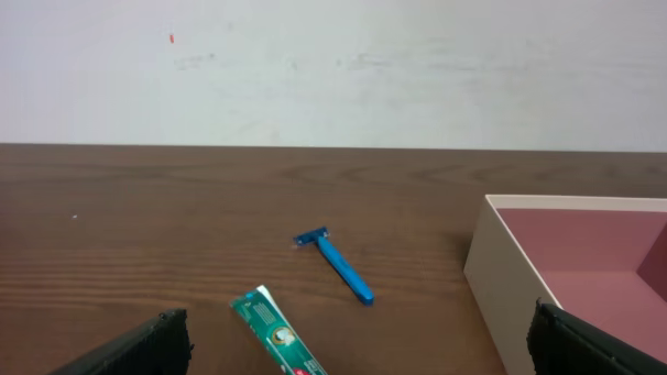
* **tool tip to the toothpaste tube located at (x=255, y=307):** 22.6 cm
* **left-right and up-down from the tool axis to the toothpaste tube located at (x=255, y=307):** 8.0 cm left and 14.1 cm down
